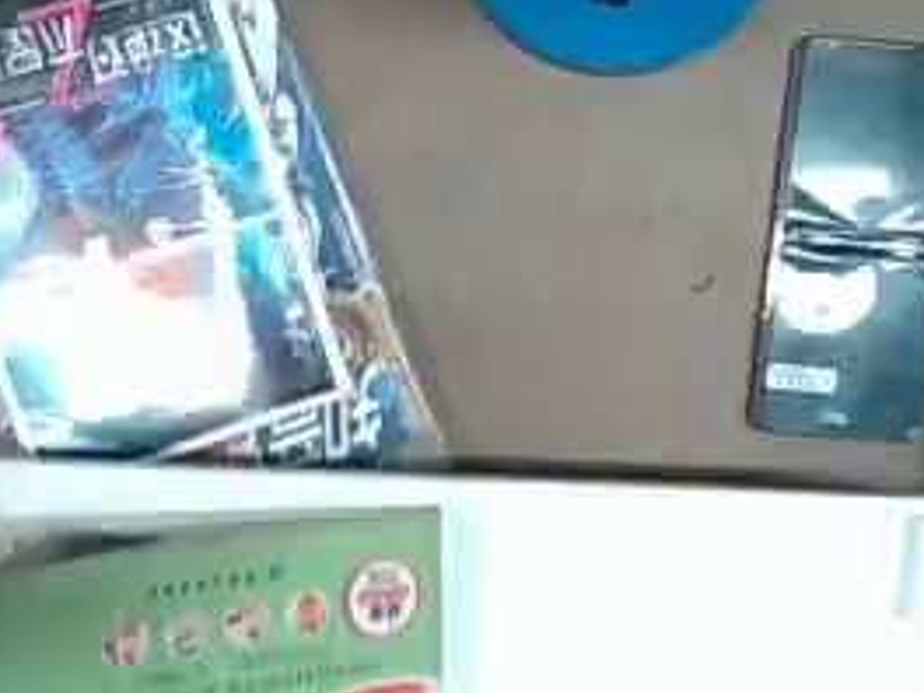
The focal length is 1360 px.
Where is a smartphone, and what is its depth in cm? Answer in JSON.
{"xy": [873, 110], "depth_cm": 56.8}
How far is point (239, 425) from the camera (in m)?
0.586
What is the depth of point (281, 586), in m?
0.451
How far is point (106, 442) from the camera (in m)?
0.574
